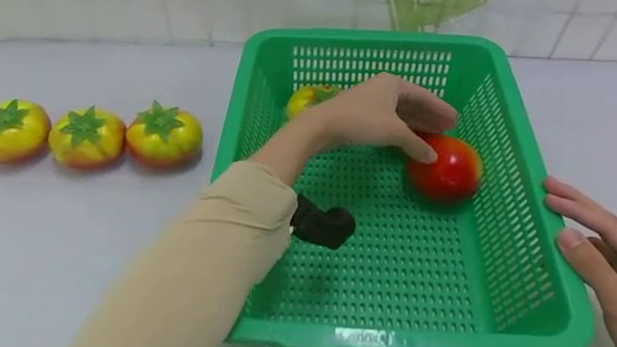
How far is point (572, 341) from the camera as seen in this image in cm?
37.7

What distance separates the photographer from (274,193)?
14.71 inches

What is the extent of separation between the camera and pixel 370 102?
448 mm

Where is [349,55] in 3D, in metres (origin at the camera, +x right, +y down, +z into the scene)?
(0.044, -0.138, 0.568)

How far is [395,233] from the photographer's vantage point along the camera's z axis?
0.534m

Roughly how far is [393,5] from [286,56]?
0.522 ft

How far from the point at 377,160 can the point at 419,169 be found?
0.215ft

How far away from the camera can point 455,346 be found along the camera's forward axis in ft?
1.229

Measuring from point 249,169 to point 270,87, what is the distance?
0.216 m

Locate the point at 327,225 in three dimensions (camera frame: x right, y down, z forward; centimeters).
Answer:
(1.4, 4.1, 41.9)

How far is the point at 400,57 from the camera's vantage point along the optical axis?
56.7 centimetres

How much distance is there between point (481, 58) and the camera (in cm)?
55.5

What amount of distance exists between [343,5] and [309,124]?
282 mm

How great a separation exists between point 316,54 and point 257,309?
28.0 centimetres

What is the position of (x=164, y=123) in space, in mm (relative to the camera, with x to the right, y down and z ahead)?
(-142, -55, 541)

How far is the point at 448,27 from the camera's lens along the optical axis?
2.133 ft

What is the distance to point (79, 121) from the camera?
538mm
